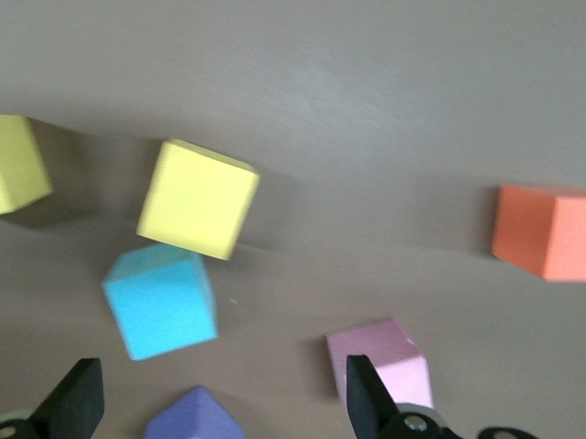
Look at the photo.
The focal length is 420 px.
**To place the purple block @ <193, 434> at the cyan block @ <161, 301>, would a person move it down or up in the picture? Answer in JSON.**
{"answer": "up"}

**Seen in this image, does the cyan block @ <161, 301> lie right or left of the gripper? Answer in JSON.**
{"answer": "left"}

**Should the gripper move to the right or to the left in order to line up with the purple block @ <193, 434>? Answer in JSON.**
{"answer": "left"}

